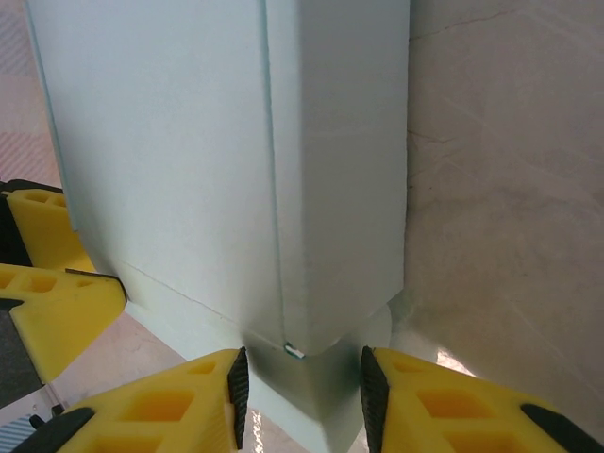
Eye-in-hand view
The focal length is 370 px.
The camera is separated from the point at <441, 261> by 9.3 cm.
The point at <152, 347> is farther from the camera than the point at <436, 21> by 15.5 cm.
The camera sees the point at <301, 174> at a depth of 6.4 cm.
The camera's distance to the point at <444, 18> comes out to 8.3 cm.
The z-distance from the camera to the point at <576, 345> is 7.6 cm.
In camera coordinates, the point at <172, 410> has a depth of 7.0 cm.
